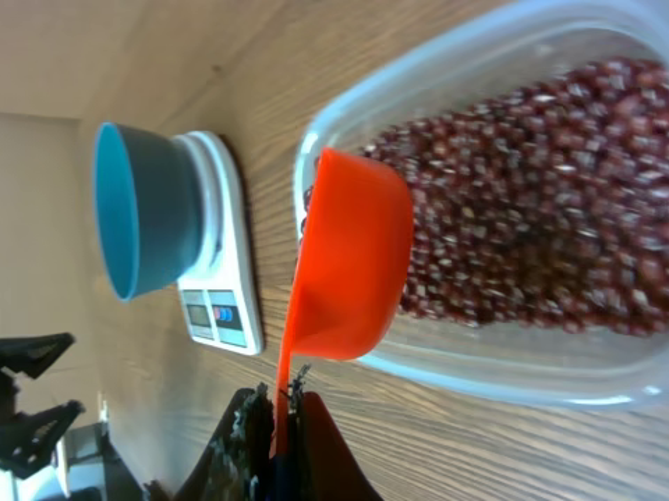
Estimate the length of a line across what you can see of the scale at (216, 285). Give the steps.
Actual span ≈ 21.6 cm
Opposite edges: (194, 131), (225, 349)
Apparent span = √((225 - 194)² + (349 - 131)²) = 220 px
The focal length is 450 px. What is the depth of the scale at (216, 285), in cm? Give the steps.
Depth = focal length × actual span / apparent span = 450 × 21.6 / 220 = 44.2 cm
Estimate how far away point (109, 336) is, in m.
1.01
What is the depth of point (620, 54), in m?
0.14
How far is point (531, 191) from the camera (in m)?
0.17
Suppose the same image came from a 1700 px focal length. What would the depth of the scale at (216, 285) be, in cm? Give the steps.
Depth = focal length × actual span / apparent span = 1700 × 21.6 / 220 = 166.9 cm
